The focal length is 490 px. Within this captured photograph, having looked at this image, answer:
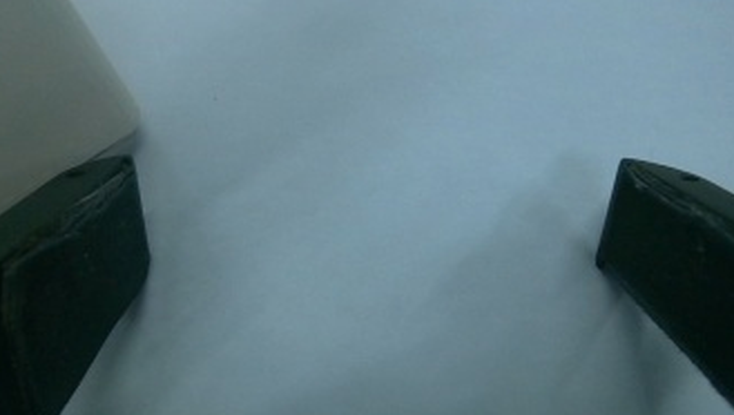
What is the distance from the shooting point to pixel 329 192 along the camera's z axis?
0.335ft

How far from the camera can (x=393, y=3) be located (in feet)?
0.403

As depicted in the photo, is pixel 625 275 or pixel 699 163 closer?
pixel 625 275

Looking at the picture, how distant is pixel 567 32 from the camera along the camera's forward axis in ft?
0.408

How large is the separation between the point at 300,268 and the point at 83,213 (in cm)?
4.1

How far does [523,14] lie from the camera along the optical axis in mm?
125

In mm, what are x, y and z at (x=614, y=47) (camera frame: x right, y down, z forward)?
(62, -40, 124)

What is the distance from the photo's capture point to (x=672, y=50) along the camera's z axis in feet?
0.411

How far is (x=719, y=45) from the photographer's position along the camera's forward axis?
0.127m

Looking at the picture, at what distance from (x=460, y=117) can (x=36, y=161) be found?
8.6 centimetres

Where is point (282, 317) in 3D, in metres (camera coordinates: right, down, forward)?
(-0.016, 0.021, 0.092)

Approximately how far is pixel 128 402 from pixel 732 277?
0.095 metres

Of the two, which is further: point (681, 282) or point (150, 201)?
point (150, 201)

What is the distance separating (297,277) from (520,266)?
1.77 inches

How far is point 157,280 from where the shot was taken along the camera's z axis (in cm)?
9.3

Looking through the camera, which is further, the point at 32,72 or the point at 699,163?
the point at 699,163

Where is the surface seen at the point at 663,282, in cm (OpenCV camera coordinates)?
(4.5, 1.1, 7.6)

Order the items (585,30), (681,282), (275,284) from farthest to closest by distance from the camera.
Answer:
(585,30) → (275,284) → (681,282)

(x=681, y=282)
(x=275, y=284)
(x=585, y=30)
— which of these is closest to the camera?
(x=681, y=282)

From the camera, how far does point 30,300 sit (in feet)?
0.180

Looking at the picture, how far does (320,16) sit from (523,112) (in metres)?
0.055

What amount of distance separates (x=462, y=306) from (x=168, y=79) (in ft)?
0.270

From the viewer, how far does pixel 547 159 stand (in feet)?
0.360
